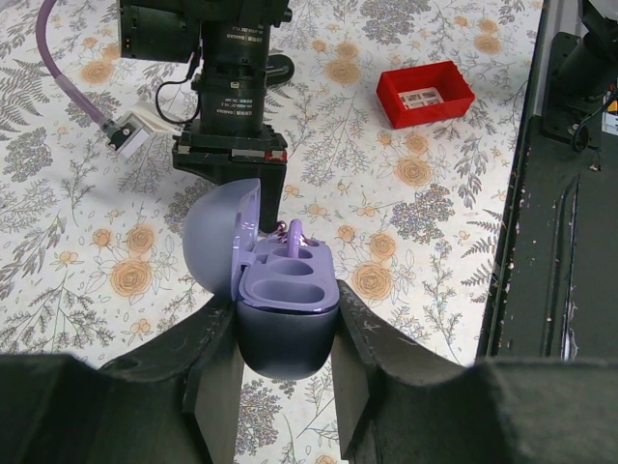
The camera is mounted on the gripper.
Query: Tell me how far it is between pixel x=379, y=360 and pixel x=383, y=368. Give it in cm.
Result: 0.8 centimeters
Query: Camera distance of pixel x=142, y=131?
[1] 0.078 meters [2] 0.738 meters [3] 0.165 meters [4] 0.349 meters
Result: 4
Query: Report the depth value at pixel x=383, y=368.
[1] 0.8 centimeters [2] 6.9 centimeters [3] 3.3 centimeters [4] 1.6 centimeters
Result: 2
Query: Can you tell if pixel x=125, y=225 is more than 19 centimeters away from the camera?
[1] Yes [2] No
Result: 1
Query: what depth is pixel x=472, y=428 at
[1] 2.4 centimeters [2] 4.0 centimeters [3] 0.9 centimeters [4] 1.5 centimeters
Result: 2
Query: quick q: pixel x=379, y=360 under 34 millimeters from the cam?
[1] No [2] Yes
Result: 1
